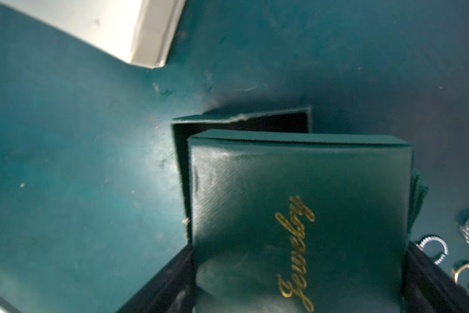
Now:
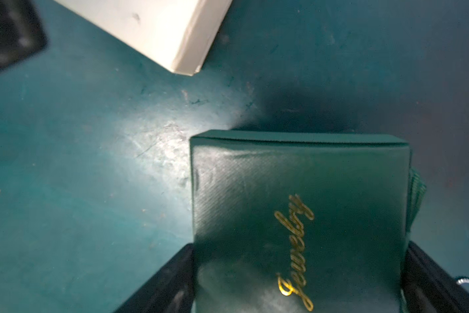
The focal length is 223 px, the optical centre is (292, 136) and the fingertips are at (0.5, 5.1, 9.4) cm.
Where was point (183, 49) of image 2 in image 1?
[136, 43]
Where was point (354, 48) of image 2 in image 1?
[294, 27]
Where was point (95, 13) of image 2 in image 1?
[69, 24]
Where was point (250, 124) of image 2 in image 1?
[213, 107]
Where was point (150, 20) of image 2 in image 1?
[107, 23]
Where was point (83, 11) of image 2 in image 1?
[58, 24]
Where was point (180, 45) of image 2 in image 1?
[132, 40]
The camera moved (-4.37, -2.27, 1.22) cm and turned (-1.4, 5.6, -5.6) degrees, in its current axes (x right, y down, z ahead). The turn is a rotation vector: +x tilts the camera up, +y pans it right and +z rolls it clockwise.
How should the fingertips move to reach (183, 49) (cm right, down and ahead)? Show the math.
In image 1: (136, 43)
Lens distortion: small
Corrected for the turn = (136, 43) rotated by (1.4, -5.6, 5.6) degrees = (110, 12)
Disparity in x = 110 − 183 = -73 px
Pixels from centre = 110 − 292 = -182 px
Depth = (focal length × move right − pixels from centre × move ahead) ÷ disparity = (223 × (-4.37) − (-182) × 1.22) ÷ (-73) = (-974.51 − (-222.04)) ÷ (-73) = -752.47 ÷ (-73) = 10.3 cm
Right of the camera ≈ -5.0 cm
Down from the camera ≈ -3.7 cm
From the fingertips = (right, down, depth) − fingertips = (-5.0, -3.7, 10.3) − (0.5, 5.1, 9.4) = (-5.5, -8.8, 0.9) cm
Would the fingertips close on that exact spot? no
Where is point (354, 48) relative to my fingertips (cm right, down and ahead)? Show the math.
In image 1: (294, 27)
Lens distortion: small
Corrected for the turn = (294, 27) rotated by (1.4, -5.6, 5.6) degrees = (283, 20)
Disparity in x = 283 − 354 = -71 px
Pixels from centre = 283 − 292 = -9 px
Depth = (focal length × move right − pixels from centre × move ahead) ÷ disparity = (223 × (-4.37) − (-9) × 1.22) ÷ (-71) = (-974.51 − (-10.98)) ÷ (-71) = -963.53 ÷ (-71) = 13.6 cm
Right of the camera ≈ 3.8 cm
Down from the camera ≈ -5.0 cm
From the fingertips = (right, down, depth) − fingertips = (3.8, -5.0, 13.6) − (0.5, 5.1, 9.4) = (3.3, -10.1, 4.2) cm
Would the fingertips close on that exact spot? no
